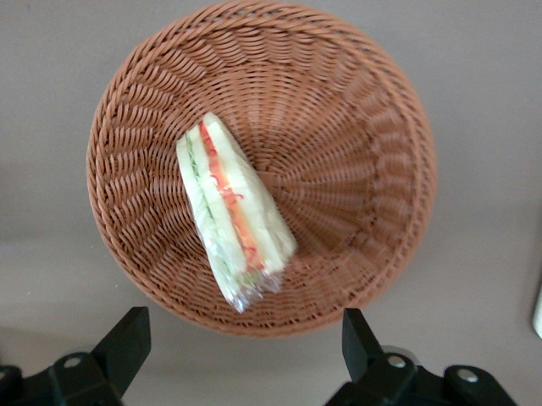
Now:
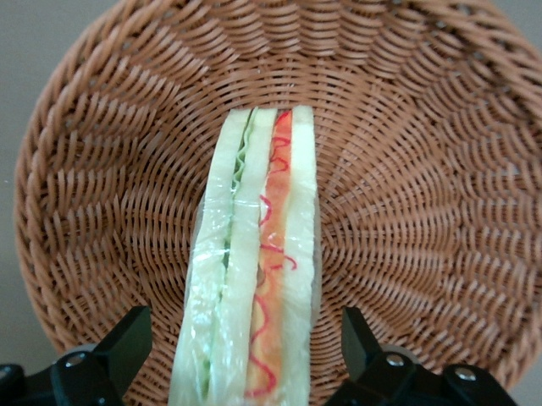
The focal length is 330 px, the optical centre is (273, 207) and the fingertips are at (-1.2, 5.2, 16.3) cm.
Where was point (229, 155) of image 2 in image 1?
[187, 166]
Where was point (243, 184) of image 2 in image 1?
[200, 175]
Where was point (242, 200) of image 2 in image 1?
[204, 183]
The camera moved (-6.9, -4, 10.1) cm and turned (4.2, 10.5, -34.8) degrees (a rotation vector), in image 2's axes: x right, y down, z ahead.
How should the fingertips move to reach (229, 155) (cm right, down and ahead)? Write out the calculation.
Match in image 1: (187, 166)
Lens distortion: small
Without the rotation = (187, 166) rotated by (-4.2, -10.5, 34.8) degrees = (158, 125)
Shift in x = 158 − 229 = -71 px
Pixels from centre = 158 − 273 = -115 px
Depth = (focal length × move right − pixels from centre × move ahead) ÷ shift = (330 × (-6.9) − (-115) × 10.1) ÷ (-71) = (-2277 − (-1161.5)) ÷ (-71) = -1115.5 ÷ (-71) = 15.7 cm
Right of the camera = (x − centre x) × depth ÷ focal length = (229 − 273) × 15.7 ÷ 330 = -2.1 cm
Down from the camera = (y − centre y) × depth ÷ focal length = (155 − 207) × 15.7 ÷ 330 = -2.5 cm
From the fingertips = (right, down, depth) − fingertips = (-2.1, -2.5, 15.7) − (-1.2, 5.2, 16.3) = (-0.9, -7.7, -0.6) cm
Would closing now pinch that exact spot? no
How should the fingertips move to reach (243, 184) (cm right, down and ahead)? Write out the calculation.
Match in image 1: (200, 175)
Lens distortion: small
Without the rotation = (200, 175) rotated by (-4.2, -10.5, 34.8) degrees = (164, 141)
Shift in x = 164 − 243 = -79 px
Pixels from centre = 164 − 273 = -109 px
Depth = (focal length × move right − pixels from centre × move ahead) ÷ shift = (330 × (-6.9) − (-109) × 10.1) ÷ (-79) = (-2277 − (-1100.9)) ÷ (-79) = -1176.1 ÷ (-79) = 14.9 cm
Right of the camera = (x − centre x) × depth ÷ focal length = (243 − 273) × 14.9 ÷ 330 = -1.4 cm
Down from the camera = (y − centre y) × depth ÷ focal length = (184 − 207) × 14.9 ÷ 330 = -1.0 cm
From the fingertips = (right, down, depth) − fingertips = (-1.4, -1.0, 14.9) − (-1.2, 5.2, 16.3) = (-0.2, -6.2, -1.4) cm
Would closing now pinch that exact spot? no
